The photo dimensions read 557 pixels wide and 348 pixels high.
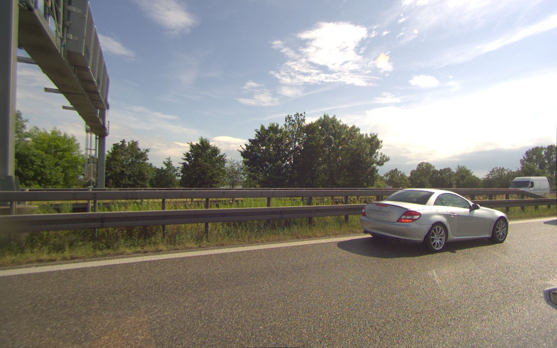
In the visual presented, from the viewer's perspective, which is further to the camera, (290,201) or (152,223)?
(290,201)

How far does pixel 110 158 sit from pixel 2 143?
33953mm

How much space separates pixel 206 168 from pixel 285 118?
1263 centimetres

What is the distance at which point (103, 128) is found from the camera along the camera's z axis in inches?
846

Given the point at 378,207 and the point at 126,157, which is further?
the point at 126,157

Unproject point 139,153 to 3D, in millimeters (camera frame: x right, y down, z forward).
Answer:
(-19201, -3000, 38957)

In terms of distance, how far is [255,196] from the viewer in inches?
326

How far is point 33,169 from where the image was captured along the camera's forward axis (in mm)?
26967

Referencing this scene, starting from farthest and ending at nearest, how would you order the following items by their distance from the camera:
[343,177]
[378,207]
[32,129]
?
[343,177], [32,129], [378,207]

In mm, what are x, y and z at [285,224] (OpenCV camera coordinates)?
(128, 1302, 7977)

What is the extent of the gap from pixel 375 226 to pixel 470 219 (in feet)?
8.07

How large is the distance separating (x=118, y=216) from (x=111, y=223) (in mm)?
212

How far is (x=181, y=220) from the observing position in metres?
6.40

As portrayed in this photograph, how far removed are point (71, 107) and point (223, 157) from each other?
80.9ft

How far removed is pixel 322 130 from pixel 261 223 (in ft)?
98.1

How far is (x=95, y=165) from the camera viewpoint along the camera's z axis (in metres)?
23.7

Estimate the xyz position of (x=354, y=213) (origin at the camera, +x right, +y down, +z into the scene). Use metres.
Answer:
(1.69, 0.83, 6.58)

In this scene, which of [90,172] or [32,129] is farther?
[32,129]

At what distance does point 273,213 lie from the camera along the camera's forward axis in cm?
735

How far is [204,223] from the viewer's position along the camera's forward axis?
23.9ft

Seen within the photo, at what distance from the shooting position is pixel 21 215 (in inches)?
201

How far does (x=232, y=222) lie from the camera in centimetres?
797

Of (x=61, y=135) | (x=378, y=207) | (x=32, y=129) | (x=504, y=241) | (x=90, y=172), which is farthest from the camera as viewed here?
(x=61, y=135)
